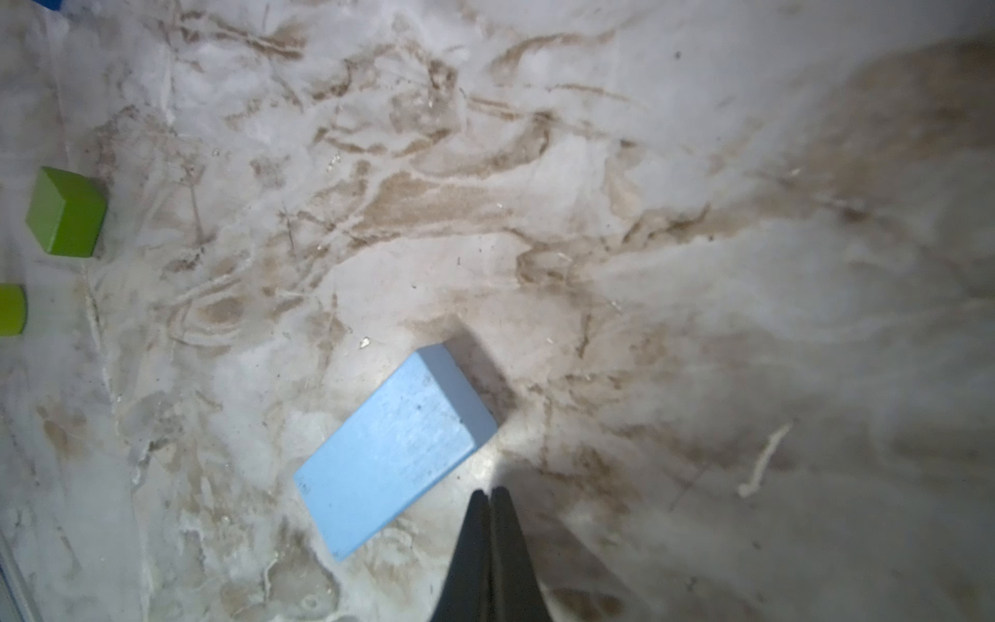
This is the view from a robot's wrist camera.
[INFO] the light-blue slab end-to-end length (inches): 2.4
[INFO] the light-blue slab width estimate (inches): 1.1
